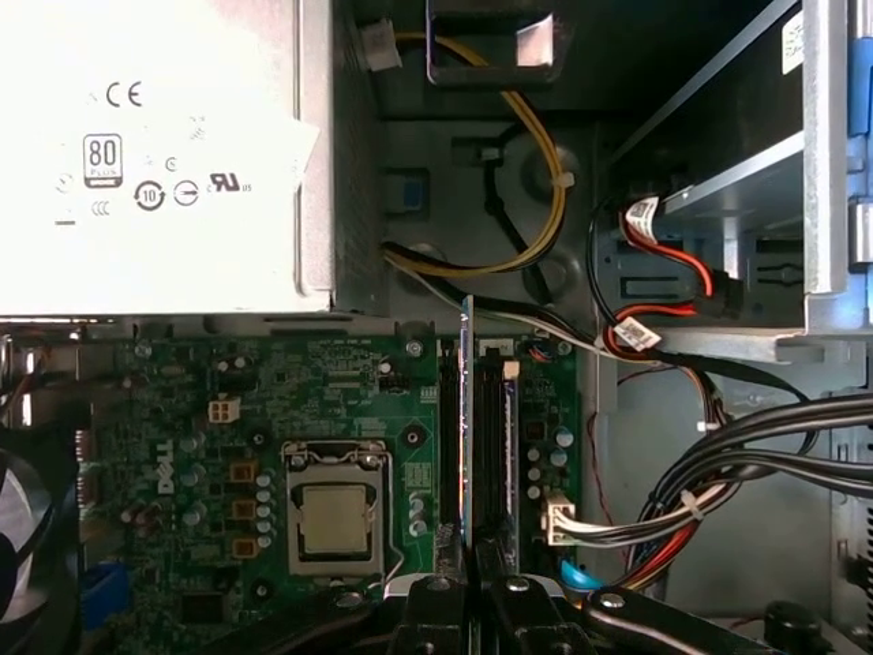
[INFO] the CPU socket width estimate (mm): 48
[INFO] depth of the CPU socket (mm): 260
